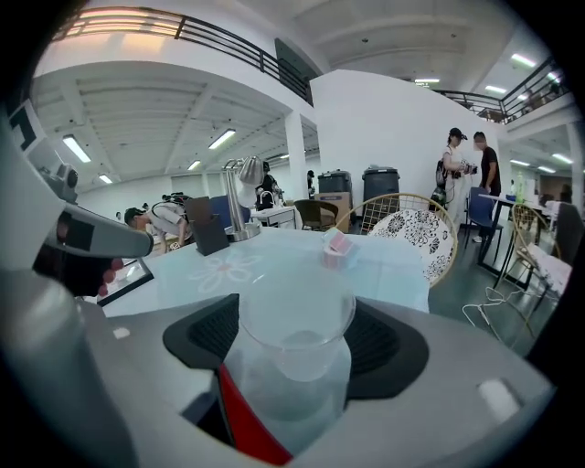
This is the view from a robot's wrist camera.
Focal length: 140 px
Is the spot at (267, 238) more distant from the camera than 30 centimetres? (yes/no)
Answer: yes
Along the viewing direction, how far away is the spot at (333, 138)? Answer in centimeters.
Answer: I'd estimate 267 centimetres.
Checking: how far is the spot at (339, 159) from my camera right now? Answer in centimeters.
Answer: It's 274 centimetres away.
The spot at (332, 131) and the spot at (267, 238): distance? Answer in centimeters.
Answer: About 330 centimetres apart.
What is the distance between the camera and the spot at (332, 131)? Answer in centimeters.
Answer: Around 262 centimetres.
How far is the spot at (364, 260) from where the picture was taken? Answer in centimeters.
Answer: About 23 centimetres from the camera.
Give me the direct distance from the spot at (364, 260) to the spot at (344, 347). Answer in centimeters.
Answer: It's about 17 centimetres.
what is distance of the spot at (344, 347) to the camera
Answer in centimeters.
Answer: Estimated at 10 centimetres.
